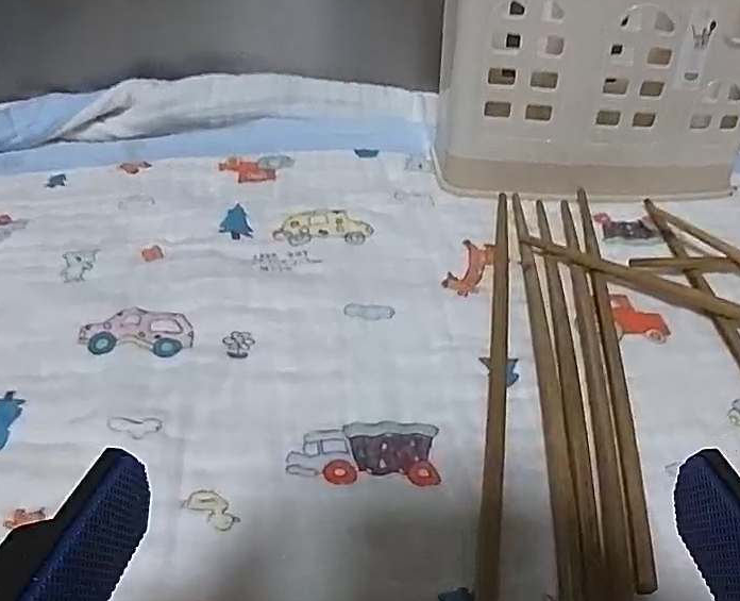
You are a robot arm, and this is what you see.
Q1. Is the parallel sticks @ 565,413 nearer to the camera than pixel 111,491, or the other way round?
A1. pixel 111,491

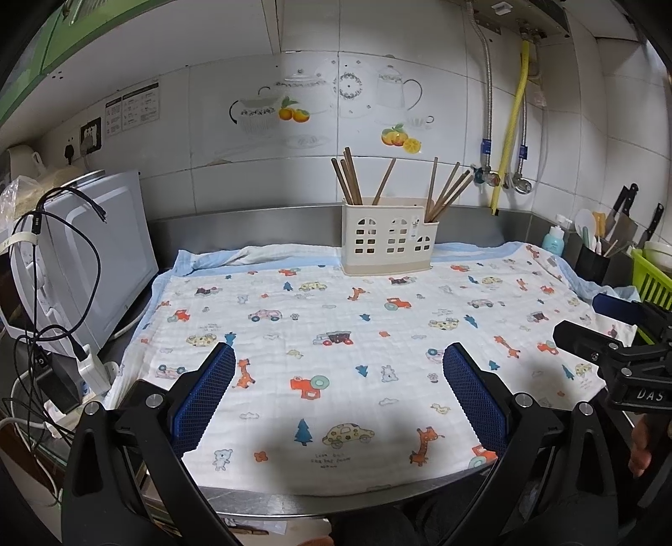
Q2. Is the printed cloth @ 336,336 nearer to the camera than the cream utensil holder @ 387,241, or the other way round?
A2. the printed cloth

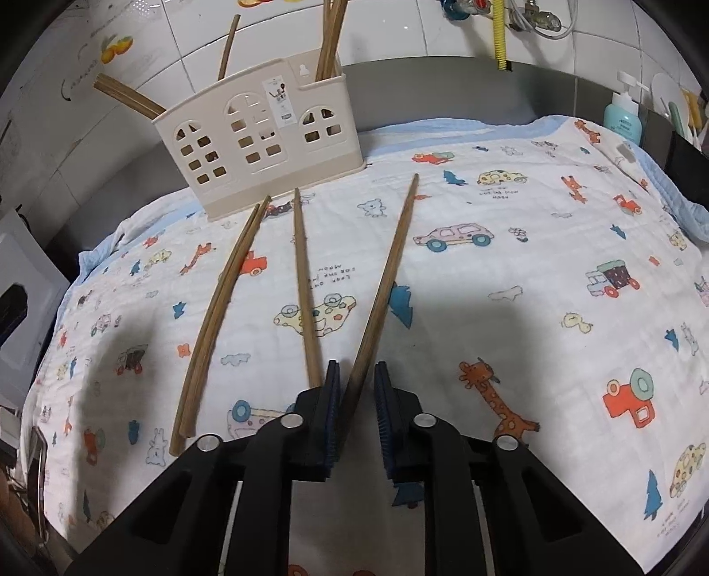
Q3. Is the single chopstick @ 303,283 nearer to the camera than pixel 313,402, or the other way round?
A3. pixel 313,402

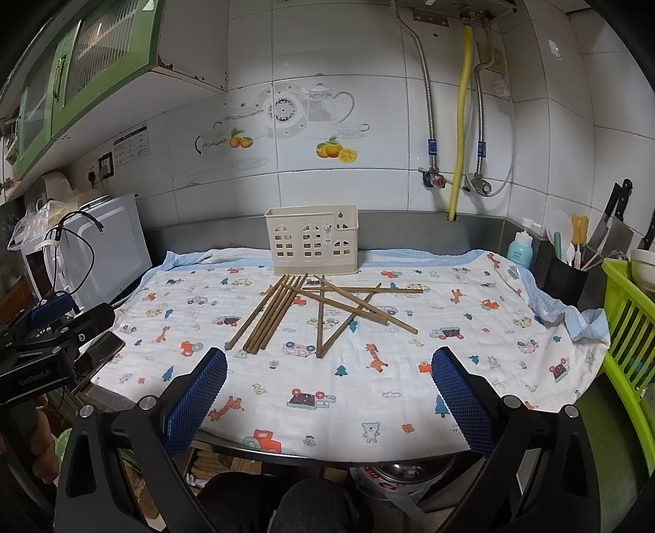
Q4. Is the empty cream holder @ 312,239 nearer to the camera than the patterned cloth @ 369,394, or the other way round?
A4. the patterned cloth

